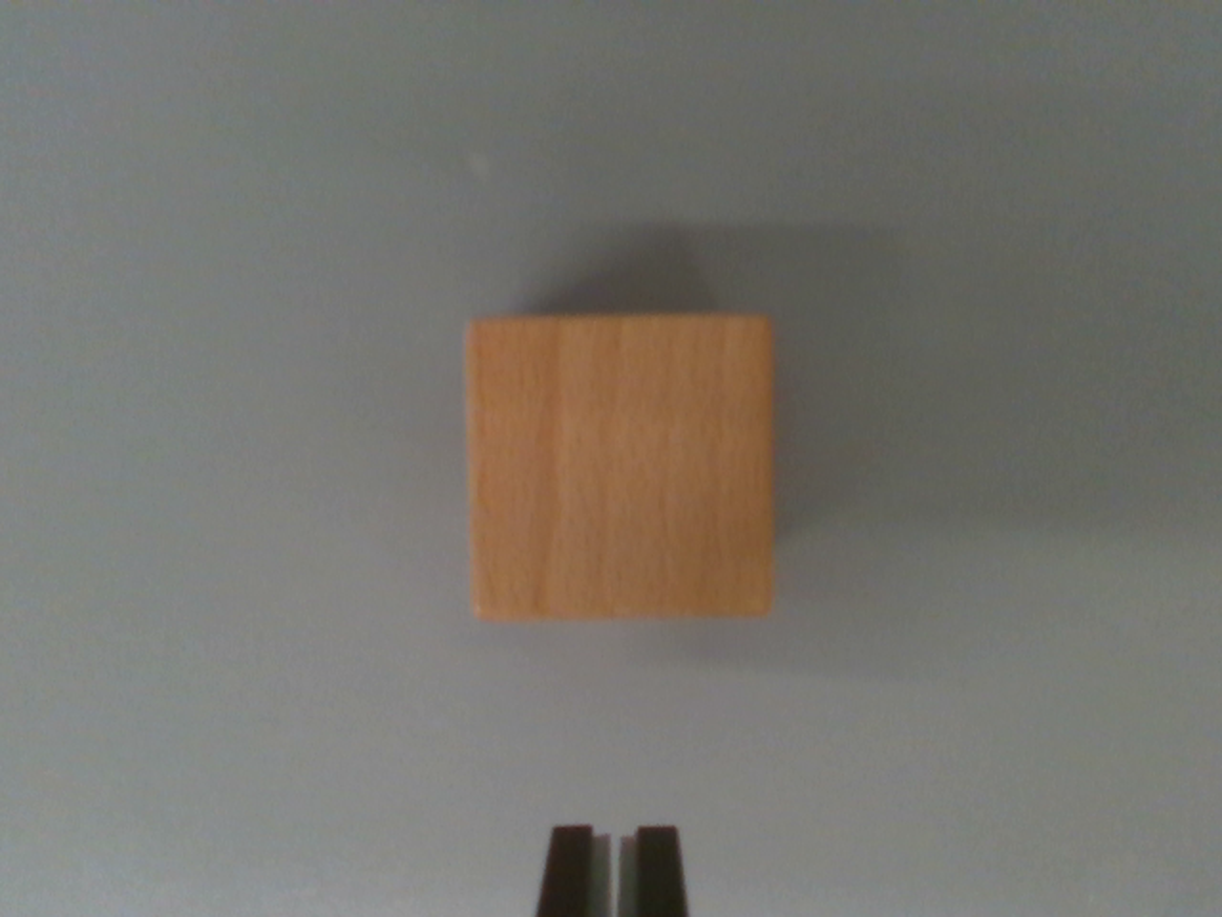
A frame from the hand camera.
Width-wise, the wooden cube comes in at 4 cm.
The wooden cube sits 17 cm from the camera.
